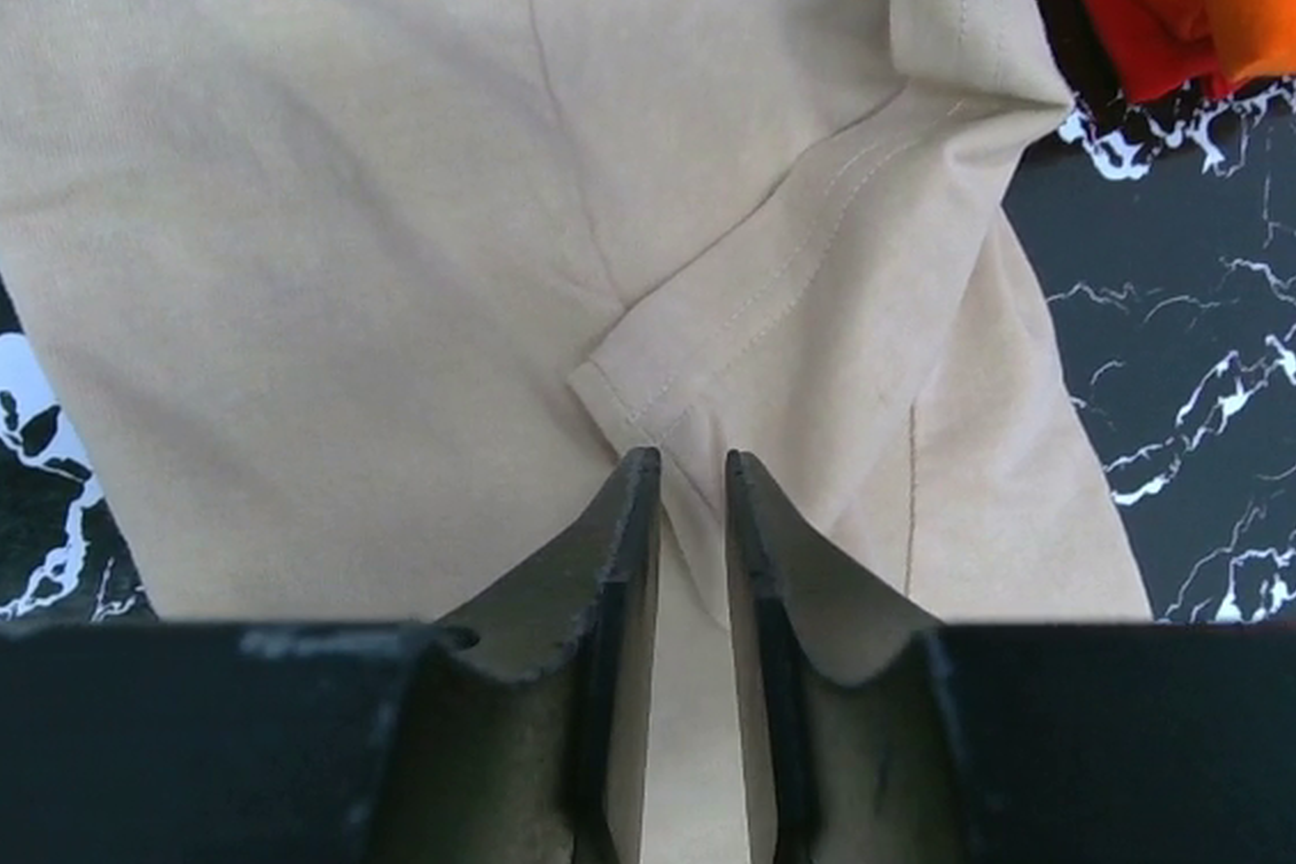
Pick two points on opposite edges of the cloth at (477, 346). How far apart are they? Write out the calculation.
Actual size ≈ 21.9 cm
Endpoints: (37, 346), (1054, 346)
Size in pixels = 1054 - 37 = 1017 px
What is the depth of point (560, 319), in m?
0.175
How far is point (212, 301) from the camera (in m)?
0.148
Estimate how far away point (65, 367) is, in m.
0.140
